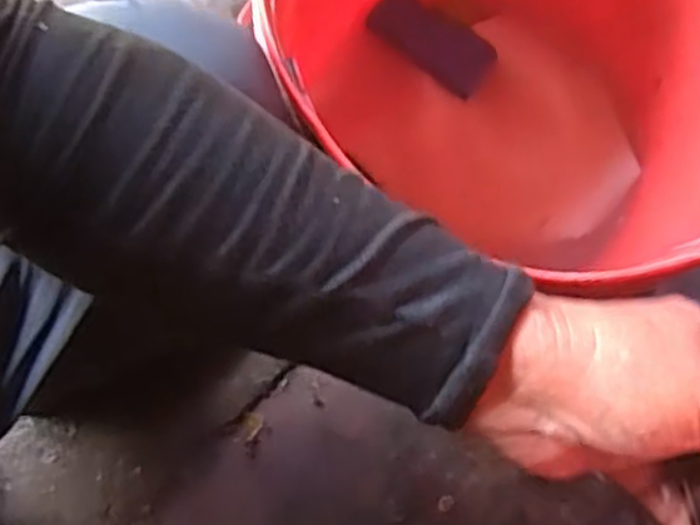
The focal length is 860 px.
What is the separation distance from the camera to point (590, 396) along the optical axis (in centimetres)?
29.5

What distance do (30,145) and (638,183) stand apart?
0.519 m

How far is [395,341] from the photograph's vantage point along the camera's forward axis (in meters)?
0.296

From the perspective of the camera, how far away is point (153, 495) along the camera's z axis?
0.719m

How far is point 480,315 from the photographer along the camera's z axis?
11.52 inches

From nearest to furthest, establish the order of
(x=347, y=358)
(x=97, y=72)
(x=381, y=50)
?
(x=97, y=72)
(x=347, y=358)
(x=381, y=50)

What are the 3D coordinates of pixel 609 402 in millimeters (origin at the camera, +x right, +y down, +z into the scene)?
(88, 48, 294)

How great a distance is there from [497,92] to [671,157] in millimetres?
147

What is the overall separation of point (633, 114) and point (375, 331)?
457 millimetres

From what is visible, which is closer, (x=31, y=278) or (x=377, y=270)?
(x=377, y=270)

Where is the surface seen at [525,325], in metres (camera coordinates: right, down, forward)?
(0.060, 0.022, 0.297)

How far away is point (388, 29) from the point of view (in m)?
0.716

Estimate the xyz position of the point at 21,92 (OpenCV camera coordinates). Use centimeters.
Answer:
(-10.3, -5.4, 26.8)

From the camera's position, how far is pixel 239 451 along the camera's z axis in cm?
72.9

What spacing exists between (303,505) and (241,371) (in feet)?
0.409

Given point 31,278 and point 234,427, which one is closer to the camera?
point 31,278

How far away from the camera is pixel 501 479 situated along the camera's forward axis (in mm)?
734

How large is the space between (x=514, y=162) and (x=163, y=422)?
1.196ft

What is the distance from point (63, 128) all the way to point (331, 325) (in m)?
0.109

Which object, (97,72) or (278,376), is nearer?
(97,72)

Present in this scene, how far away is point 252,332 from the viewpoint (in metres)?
0.304

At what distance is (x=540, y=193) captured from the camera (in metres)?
0.691

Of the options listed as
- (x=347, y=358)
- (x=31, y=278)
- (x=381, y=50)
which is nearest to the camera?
(x=347, y=358)
